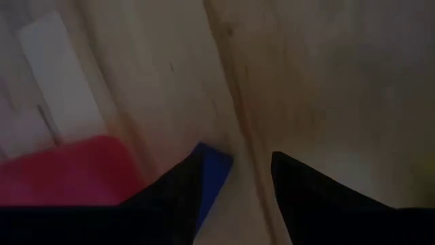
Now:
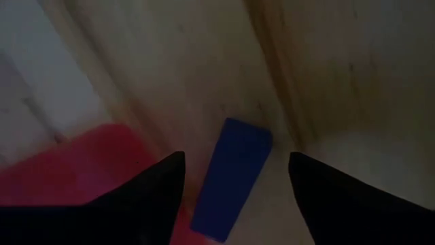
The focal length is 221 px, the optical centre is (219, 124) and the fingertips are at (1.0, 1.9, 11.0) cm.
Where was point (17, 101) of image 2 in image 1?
[30, 105]
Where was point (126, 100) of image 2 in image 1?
[120, 113]
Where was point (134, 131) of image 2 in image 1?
[124, 144]
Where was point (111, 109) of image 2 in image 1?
[106, 120]
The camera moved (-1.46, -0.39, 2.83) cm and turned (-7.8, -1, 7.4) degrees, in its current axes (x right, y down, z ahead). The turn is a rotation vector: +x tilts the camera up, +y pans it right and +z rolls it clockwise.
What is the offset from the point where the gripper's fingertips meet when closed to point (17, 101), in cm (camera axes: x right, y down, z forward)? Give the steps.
In image 1: (30, 105)
Lens distortion: small
Without the rotation = (30, 105) rotated by (7.8, 1, -7.4) degrees = (31, 99)
Parallax in x = 31 - 17 = 14 px
Pixels from centre = 31 - 219 = -188 px
Depth = (focal length · move right - pixels from centre · move ahead) / parallax = (221 · (-1.46) - (-188) · 2.83) / 14 = (-322.66 - (-532.04)) / 14 = 209.38 / 14 = 15.0 cm
Right of the camera ≈ -13.9 cm
Down from the camera ≈ -1.6 cm
From the fingertips = (right, down, depth) - fingertips = (-13.9, -1.6, 15.0) - (1.0, 1.9, 11.0) = (-14.9, -3.5, 4.0) cm
Would closing now pinch that exact spot? no
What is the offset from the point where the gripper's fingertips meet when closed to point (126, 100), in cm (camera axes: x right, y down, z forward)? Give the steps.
In image 1: (120, 113)
Lens distortion: small
Without the rotation = (120, 113) rotated by (7.8, 1, -7.4) degrees = (121, 96)
Parallax in x = 121 - 126 = -5 px, too small to triangulate
Depth by eye ≈ 12.7 cm
Right of the camera = (x - centre x) · depth / focal length = (126 - 219) · 12.7 / 221 = -5.3 cm
Down from the camera = (y - centre y) · depth / focal length = (100 - 124) · 12.7 / 221 = -1.4 cm
From the fingertips = (right, down, depth) - fingertips = (-5.3, -1.4, 12.7) - (1.0, 1.9, 11.0) = (-6.3, -3.3, 1.7) cm
Would closing now pinch that exact spot? no
